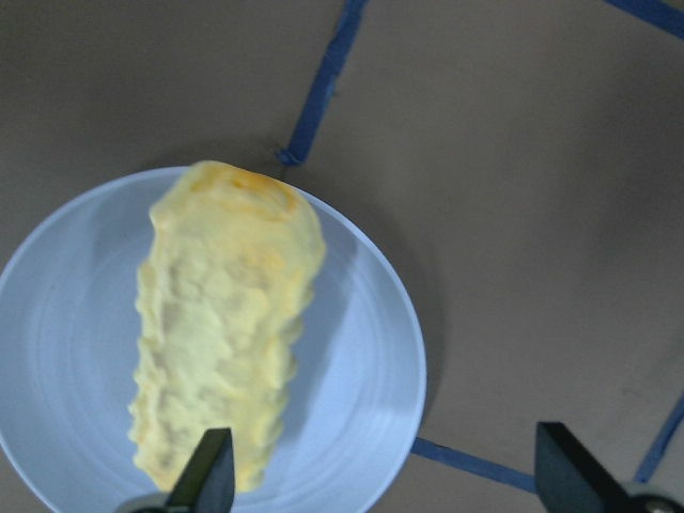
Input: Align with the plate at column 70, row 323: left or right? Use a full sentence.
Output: The lateral correction needed for the plate is to the left.
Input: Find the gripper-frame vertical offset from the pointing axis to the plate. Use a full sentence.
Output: Viewed through the wrist-mounted camera, the plate is displaced vertically from the gripper's boresight by 0.015 m up.
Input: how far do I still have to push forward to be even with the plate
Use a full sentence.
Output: In the gripper's forward direction, the gap from the tips to the plate measures 0.085 m.
